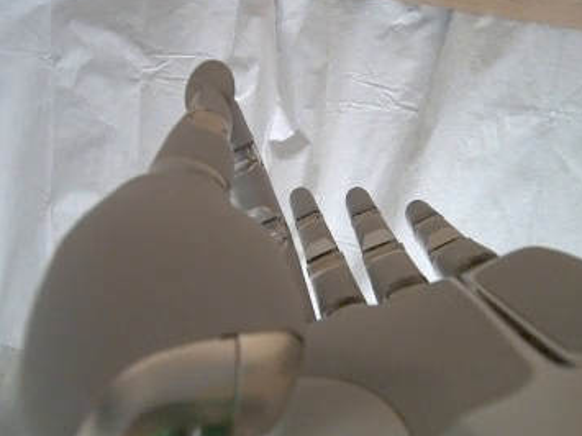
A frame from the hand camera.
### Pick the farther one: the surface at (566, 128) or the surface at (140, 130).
the surface at (140, 130)

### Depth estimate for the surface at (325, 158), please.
28.5 in

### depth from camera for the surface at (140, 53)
30.0 in

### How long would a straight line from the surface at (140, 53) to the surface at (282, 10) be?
12.1 in

